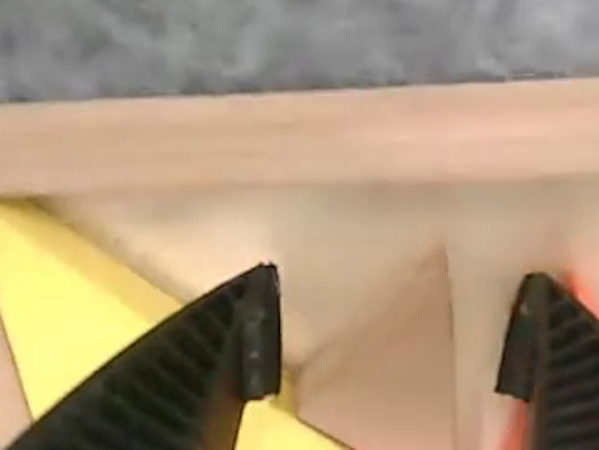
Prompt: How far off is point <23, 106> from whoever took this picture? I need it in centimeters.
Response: Looks like 11.6 centimeters.

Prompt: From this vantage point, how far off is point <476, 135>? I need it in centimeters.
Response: 10.6 centimeters.

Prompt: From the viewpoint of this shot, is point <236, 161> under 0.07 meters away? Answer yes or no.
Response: No.

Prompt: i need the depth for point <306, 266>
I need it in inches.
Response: It's about 5.1 inches away.

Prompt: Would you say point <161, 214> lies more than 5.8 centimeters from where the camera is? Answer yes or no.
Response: Yes.

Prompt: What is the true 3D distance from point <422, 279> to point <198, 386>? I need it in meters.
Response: Just about 0.042 meters.

